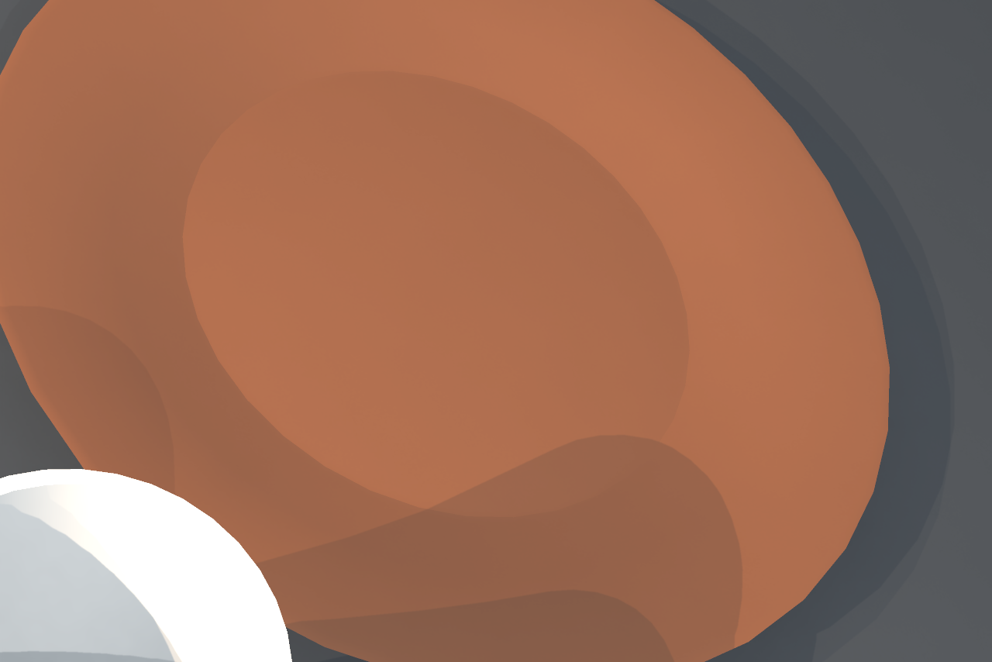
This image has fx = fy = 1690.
Find the difference in distance from the camera, the plate at column 448, row 313 versus the surface at column 201, row 587. I need it in centimeters.
16 centimetres.

What's the z-distance of the surface at column 738, row 367 from the camera, in centimeters?
50 centimetres.

What distance is the surface at column 804, row 346 from the camera at, in centimeters?
50 centimetres.

What distance separates the surface at column 736, row 454 from the camera, in centimeters?
48 centimetres.

